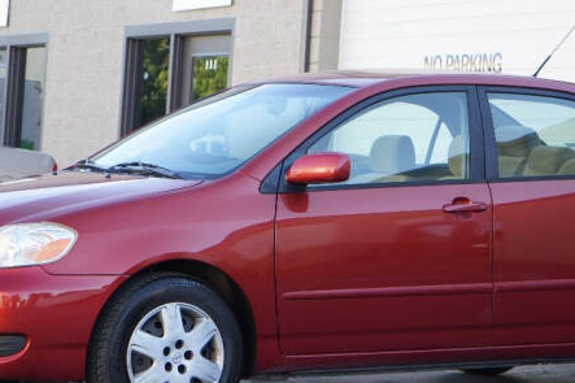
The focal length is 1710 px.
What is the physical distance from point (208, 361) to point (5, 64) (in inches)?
633

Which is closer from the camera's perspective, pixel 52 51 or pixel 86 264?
pixel 86 264

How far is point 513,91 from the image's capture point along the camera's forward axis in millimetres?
8132

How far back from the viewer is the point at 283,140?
7.36 metres

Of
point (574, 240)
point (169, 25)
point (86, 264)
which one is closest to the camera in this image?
point (86, 264)

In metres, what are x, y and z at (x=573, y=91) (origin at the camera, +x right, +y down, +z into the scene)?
(1.41, -0.49, 8.41)

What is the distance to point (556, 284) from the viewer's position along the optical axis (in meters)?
7.93

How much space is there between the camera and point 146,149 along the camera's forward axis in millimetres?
7950

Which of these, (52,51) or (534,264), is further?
(52,51)

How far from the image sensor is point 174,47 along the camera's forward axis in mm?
19196

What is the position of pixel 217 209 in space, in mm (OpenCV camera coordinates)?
(-288, 75, 7039)

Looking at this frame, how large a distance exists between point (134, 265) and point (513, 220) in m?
1.91

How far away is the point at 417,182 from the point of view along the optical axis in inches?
300

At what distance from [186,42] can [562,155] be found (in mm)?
11501

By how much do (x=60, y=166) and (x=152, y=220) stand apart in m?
13.9

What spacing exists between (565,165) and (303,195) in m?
1.54

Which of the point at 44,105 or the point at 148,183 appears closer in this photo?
the point at 148,183

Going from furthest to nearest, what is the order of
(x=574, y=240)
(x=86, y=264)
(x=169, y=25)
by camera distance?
(x=169, y=25)
(x=574, y=240)
(x=86, y=264)

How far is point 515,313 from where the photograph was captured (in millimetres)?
7827

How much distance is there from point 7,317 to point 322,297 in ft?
4.52

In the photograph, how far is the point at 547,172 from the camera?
805 centimetres

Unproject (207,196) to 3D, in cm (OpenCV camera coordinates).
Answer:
(-33, 2, 705)

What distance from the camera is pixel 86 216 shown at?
6.84 m
